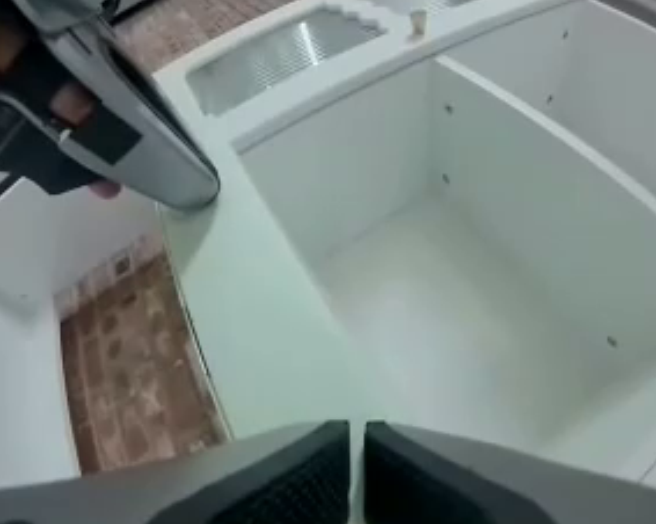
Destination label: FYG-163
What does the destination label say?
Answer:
FYG-163
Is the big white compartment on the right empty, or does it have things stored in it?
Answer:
The big white compartment looks empty.
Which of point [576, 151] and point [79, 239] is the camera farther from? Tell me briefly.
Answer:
It would be point [79, 239].
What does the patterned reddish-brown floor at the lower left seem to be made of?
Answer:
It looks like brick or stone, or a covering printed to look like it.
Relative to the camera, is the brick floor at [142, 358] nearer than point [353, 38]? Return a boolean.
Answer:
False
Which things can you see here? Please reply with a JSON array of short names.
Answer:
["white compartments", "white divider panel", "ribbed metallic panel", "grey and black handheld device", "brick-patterned floor", "black gripper fingers"]
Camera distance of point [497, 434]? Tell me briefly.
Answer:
It's roughly 14.3 in from the lens.
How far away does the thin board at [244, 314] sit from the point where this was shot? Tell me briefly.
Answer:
It's 5.6 in away.
